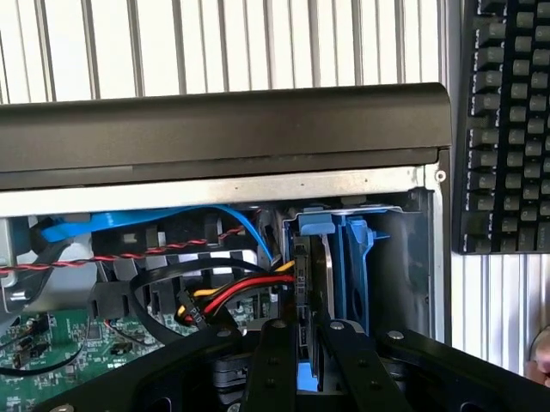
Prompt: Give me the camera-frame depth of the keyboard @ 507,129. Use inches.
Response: About 11.2 in.

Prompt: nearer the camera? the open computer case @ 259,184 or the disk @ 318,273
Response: The open computer case.

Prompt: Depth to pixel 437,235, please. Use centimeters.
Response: About 15.1 cm.

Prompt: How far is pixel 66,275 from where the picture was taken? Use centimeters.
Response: About 30.1 cm.

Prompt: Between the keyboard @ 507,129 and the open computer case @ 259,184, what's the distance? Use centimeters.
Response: About 25.5 cm.

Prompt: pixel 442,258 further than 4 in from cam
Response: Yes.

